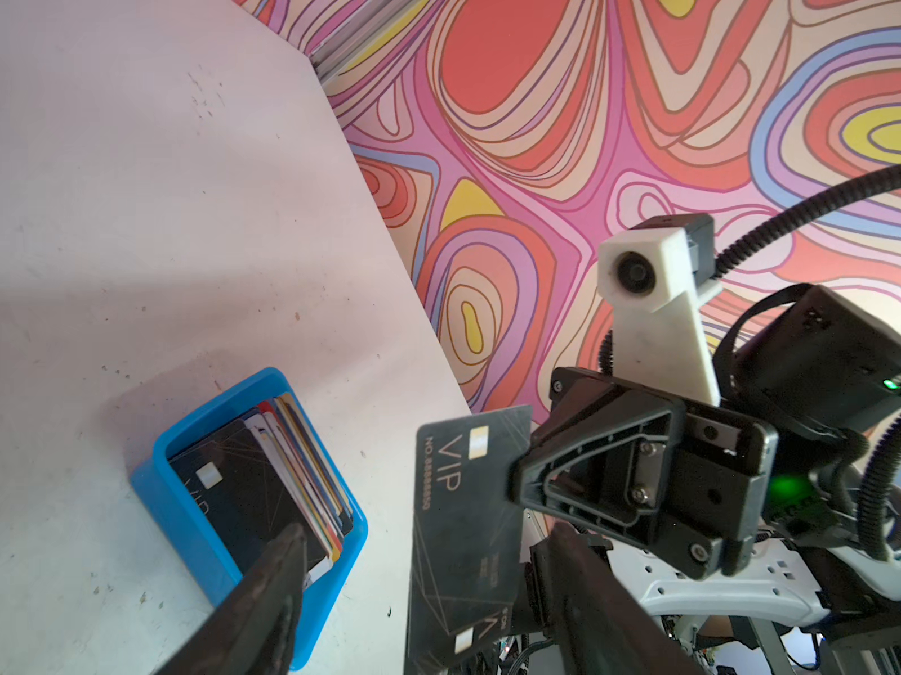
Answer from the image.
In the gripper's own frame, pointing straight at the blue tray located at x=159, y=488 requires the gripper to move down.
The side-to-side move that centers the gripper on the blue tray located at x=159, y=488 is 123 millimetres left.
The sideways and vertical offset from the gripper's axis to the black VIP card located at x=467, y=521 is 16 millimetres right and 37 millimetres down.
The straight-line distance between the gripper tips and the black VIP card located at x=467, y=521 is 55 millimetres.
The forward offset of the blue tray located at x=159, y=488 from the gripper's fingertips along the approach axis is 67 millimetres.
